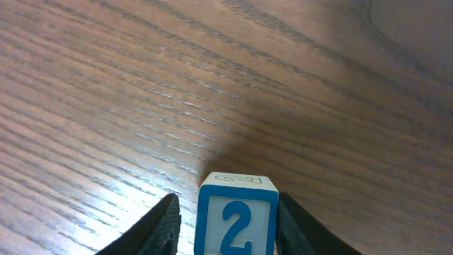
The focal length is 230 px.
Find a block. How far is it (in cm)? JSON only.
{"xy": [238, 197], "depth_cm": 8.5}
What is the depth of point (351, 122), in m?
0.113
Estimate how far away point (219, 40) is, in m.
0.119
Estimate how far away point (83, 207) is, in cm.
11.9
